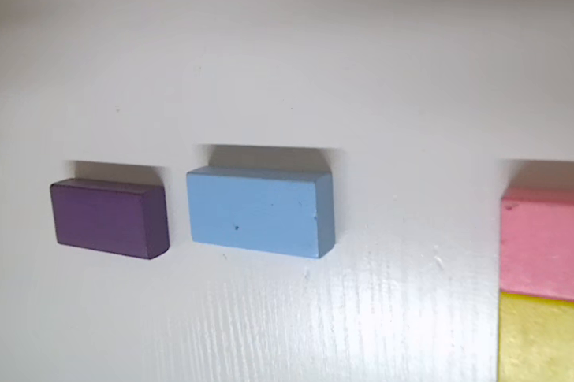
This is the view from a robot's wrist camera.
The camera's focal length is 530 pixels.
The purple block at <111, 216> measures 3.1 centimetres across.
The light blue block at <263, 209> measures 2.9 centimetres across.
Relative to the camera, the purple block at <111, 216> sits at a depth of 23.8 centimetres.
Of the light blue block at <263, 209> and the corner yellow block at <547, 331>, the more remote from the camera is the light blue block.
